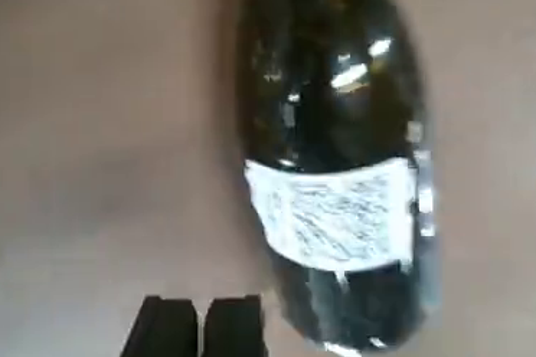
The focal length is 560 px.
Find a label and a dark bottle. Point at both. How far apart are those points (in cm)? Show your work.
Label: pixel (336, 216), depth ≈ 22.3 cm
Dark bottle: pixel (339, 79), depth ≈ 20.9 cm
Gap in the image plane ≈ 5.3 cm
Depth gap = 22.3 - 20.9 = 1.4 cm
Total distance = √(gap in the image plane² + depth gap²) = √(5.3² + 1.4²) = 5.5 cm
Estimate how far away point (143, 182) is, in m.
0.266
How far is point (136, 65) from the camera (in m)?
0.239
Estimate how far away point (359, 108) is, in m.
0.210
